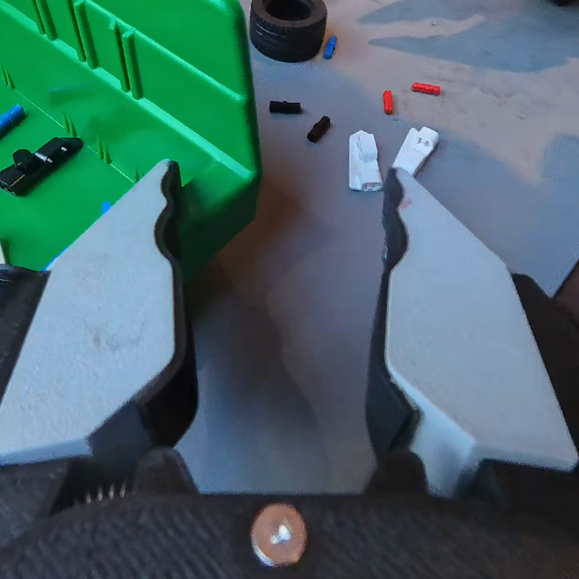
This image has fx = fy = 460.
depth from camera for the spot at (498, 137)
Answer:
The spot at (498, 137) sits about 9.3 in away.
What is the distance between the spot at (210, 392) and the spot at (498, 137), measured point to point?
Answer:
7.6 in
Is the spot at (314, 101) nearer the camera than the spot at (210, 392), or is it the reverse?
Answer:
The nearer one is the spot at (210, 392).
I'd like the distance from the camera to the spot at (330, 107).
Answer:
It's about 9.2 in away.
Checking: how far is the spot at (260, 390) from my camera right now?
Answer:
Approximately 6.7 in.
